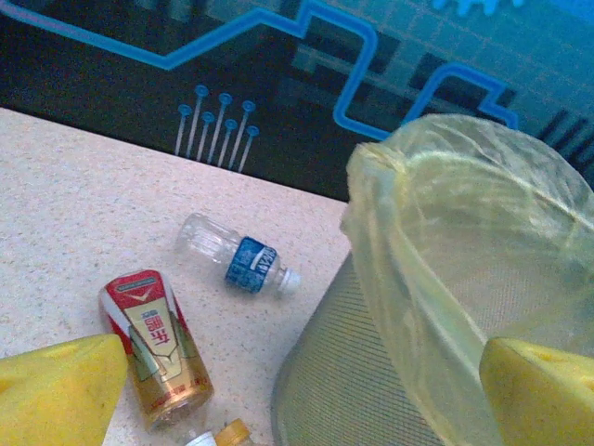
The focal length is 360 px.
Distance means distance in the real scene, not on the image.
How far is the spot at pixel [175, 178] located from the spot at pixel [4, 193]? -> 21.6 cm
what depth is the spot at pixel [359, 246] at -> 20.8 cm
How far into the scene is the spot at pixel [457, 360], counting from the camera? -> 14.6 cm
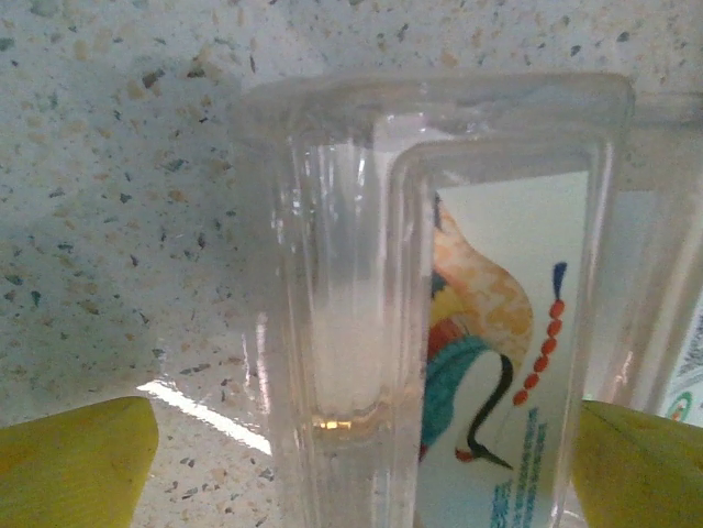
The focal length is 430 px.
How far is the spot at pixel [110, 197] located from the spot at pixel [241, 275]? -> 3.3 cm
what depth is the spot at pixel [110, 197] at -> 8.9 cm
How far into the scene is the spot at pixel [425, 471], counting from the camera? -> 6.4 cm
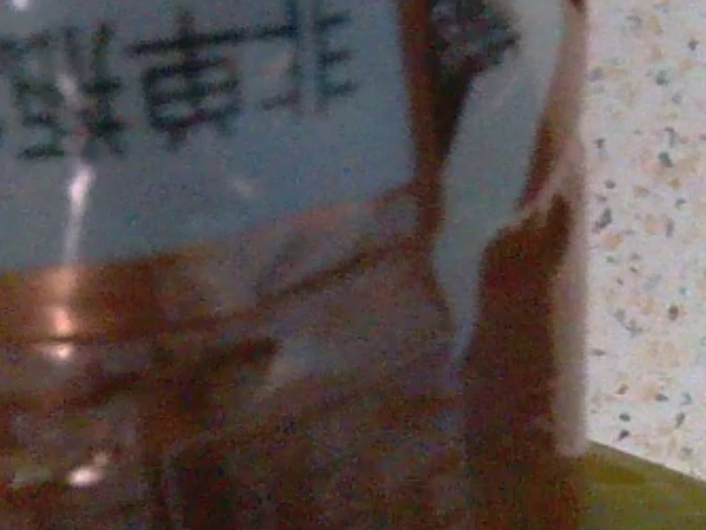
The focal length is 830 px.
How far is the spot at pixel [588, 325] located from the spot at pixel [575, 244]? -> 1.3 cm
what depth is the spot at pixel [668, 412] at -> 13.6 cm
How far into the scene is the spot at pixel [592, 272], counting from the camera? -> 12.3 cm
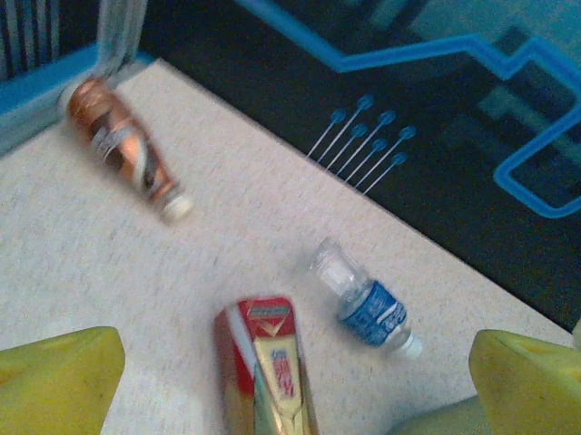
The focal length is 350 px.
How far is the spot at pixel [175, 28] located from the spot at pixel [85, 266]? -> 34.9 cm
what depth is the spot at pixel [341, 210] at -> 52.4 cm
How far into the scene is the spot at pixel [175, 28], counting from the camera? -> 48.2 cm
